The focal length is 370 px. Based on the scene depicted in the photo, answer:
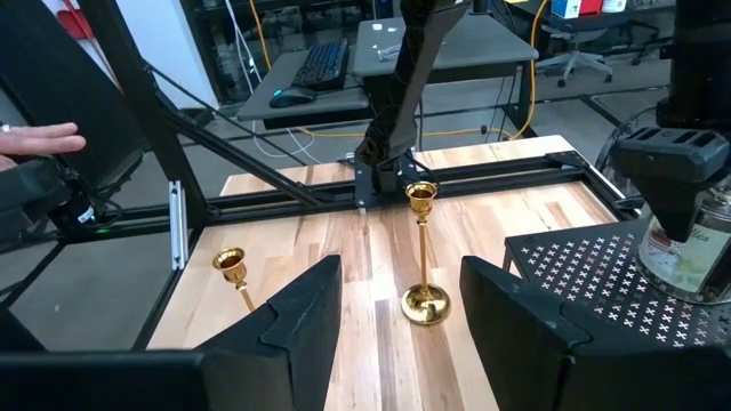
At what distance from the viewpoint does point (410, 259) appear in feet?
1.899

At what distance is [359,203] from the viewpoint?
686 millimetres

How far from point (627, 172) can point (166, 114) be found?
602mm

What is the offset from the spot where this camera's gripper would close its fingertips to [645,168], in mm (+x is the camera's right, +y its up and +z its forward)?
(173, 44, 137)

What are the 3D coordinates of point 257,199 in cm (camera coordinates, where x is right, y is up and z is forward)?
(-22.9, 1.4, 73.1)

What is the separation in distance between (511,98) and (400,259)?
2.639 metres

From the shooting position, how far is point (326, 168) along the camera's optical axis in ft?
2.707

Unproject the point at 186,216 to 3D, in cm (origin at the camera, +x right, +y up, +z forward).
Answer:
(-34.6, -1.9, 68.0)

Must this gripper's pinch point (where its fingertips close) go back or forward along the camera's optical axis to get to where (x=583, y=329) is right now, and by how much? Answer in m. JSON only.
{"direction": "back", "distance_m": 0.046}

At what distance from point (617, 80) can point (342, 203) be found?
137.05 inches

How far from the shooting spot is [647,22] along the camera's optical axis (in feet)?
12.072

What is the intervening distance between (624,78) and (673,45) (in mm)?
3693

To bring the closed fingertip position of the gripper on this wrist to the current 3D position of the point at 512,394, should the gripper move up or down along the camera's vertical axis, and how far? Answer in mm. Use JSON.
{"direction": "down", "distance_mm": 21}

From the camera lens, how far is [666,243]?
308 mm

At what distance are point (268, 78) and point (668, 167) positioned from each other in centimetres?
117.8

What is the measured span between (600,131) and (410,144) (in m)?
2.446

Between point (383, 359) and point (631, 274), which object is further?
point (383, 359)

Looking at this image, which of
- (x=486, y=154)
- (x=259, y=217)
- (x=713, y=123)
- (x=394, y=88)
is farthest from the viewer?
(x=486, y=154)

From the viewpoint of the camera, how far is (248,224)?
2.295ft

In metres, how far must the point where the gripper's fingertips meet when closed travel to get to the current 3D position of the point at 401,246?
0.499

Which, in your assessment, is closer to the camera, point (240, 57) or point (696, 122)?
point (696, 122)

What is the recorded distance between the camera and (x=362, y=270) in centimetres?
57.2

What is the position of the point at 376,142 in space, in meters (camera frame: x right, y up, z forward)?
(0.005, 0.108, 0.623)

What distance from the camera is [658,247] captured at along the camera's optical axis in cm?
31.6

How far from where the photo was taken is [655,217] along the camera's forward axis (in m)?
0.323

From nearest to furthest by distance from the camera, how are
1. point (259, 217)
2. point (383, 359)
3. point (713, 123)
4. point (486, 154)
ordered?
point (713, 123) → point (383, 359) → point (259, 217) → point (486, 154)

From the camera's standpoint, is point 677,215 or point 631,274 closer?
point 677,215
